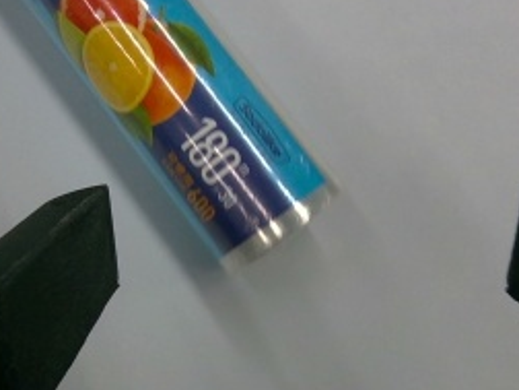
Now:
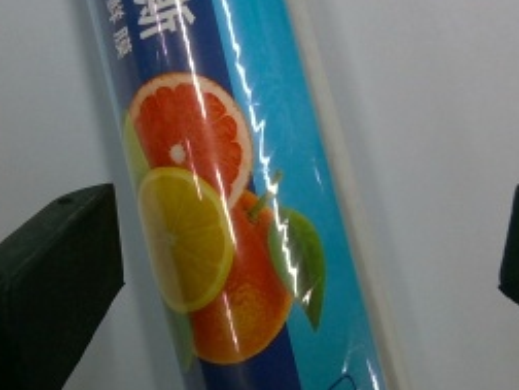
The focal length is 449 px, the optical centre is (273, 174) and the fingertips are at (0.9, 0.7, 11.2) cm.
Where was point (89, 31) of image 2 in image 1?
out of view
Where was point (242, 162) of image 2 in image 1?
[139, 5]
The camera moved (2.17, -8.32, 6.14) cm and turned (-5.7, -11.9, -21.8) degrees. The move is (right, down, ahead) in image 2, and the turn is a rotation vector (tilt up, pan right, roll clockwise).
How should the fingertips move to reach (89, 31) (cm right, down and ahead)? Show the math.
In image 1: out of view, so can't triangulate
Estimated depth ≈ 15.1 cm
Right of the camera = (x - centre x) * depth / focal length = (89 - 273) * 15.1 / 449 = -6.2 cm
Down from the camera = (y - centre y) * depth / focal length = (31 - 174) * 15.1 / 449 = -4.8 cm
From the fingertips = (right, down, depth) - fingertips = (-6.2, -4.8, 15.1) - (0.9, 0.7, 11.2) = (-7.1, -5.5, 3.9) cm
Is that point where the fingertips would close? no
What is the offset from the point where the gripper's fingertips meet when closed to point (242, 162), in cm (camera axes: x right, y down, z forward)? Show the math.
In image 1: (139, 5)
Lens distortion: small
Without the rotation = (139, 5) rotated by (5.7, 11.9, 21.8) degrees = (311, -64)
Shift in y = -64 - 162 = -226 px
Pixels from centre = -64 - 174 = -238 px
Depth = (focal length * move down - pixels from centre * move ahead) / shift = (449 * (-8.32) - (-238) * 6.14) / (-226) = (-3735.68 - (-1461.32)) / (-226) = -2274.36 / (-226) = 10.1 cm
Right of the camera = (x - centre x) * depth / focal length = (242 - 273) * 10.1 / 449 = -0.7 cm
Down from the camera = (y - centre y) * depth / focal length = (162 - 174) * 10.1 / 449 = -0.3 cm
From the fingertips = (right, down, depth) - fingertips = (-0.7, -0.3, 10.1) - (0.9, 0.7, 11.2) = (-1.6, -1.0, -1.1) cm
Is that point where the fingertips would close? maybe
